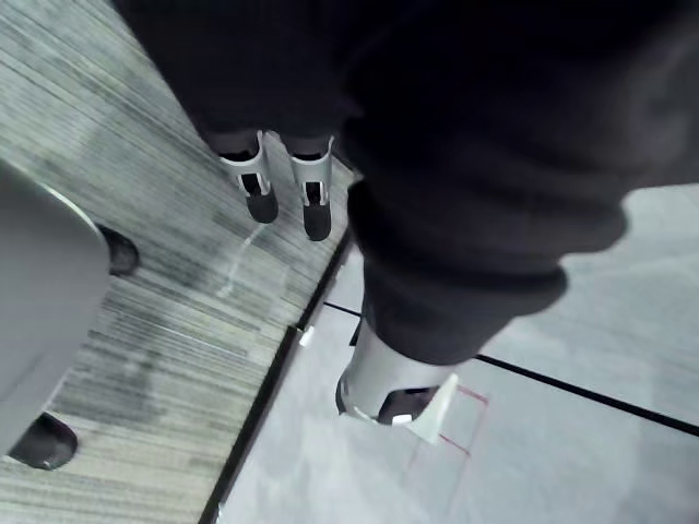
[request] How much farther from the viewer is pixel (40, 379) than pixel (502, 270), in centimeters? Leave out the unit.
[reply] 6.4
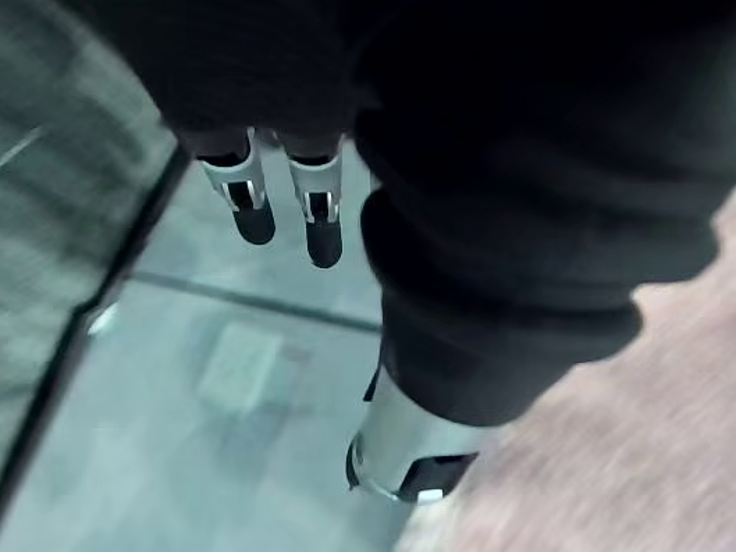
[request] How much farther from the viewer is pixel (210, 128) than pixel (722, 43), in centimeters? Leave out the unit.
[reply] 5.4
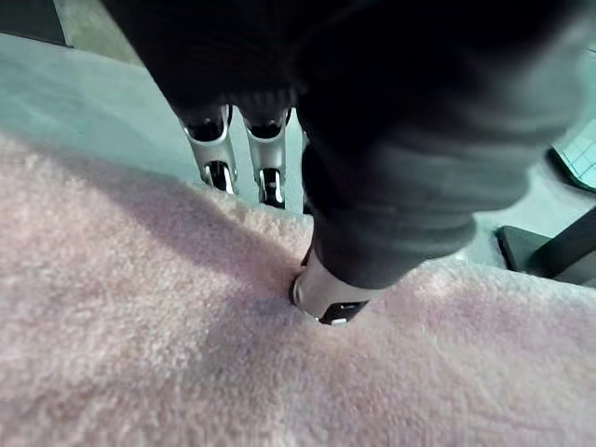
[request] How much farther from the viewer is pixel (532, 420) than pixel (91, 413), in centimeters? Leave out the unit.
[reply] 3.1
